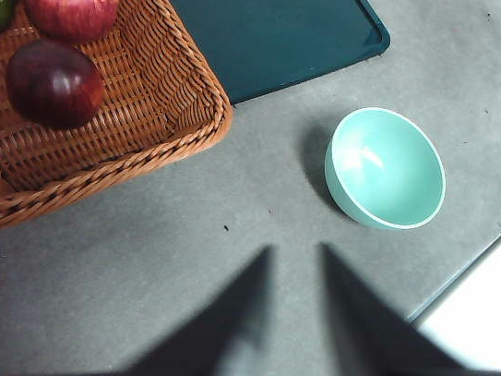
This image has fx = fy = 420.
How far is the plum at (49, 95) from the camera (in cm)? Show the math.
True span ≈ 6.0 cm
Endpoints: (38, 124), (69, 46)
Apparent span = √((69 − 38)² + (124 − 46)²) = 84 px
Depth = focal length × true span / apparent span = 420 × 6.0 / 84 = 30.0 cm
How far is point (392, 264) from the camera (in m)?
0.408
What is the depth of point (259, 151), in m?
0.401
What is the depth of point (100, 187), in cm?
27.4
